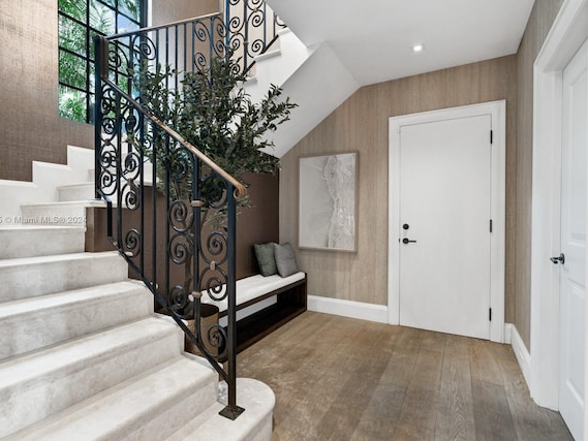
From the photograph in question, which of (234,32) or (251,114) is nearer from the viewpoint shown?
(251,114)

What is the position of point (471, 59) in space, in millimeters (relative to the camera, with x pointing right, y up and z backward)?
(1645, 1496, -2962)

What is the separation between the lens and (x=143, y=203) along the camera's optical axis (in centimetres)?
186

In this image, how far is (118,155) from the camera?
193 centimetres

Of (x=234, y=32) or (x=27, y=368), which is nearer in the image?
(x=27, y=368)

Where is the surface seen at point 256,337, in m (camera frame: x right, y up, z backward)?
(-0.35, -1.07, -2.87)

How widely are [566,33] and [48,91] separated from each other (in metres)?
3.47

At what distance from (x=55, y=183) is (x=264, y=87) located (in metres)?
1.89

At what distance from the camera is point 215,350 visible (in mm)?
1970

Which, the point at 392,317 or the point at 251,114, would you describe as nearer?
the point at 251,114

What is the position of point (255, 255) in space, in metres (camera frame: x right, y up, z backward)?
(-0.44, -0.40, -3.58)

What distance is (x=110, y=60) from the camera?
2.19m

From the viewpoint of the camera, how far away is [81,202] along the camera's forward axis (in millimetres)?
1926

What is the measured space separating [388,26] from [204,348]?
104 inches

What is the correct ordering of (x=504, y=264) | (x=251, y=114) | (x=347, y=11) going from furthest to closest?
(x=504, y=264) → (x=347, y=11) → (x=251, y=114)

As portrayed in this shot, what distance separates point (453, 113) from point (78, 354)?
11.2ft

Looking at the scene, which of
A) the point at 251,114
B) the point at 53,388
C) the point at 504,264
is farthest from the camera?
the point at 504,264

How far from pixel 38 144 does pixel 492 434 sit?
362cm

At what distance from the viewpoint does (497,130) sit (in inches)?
115

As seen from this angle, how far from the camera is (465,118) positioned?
9.98ft

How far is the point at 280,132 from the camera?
342 centimetres

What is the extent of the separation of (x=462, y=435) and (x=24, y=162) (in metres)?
3.42

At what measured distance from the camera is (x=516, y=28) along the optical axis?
8.17 ft
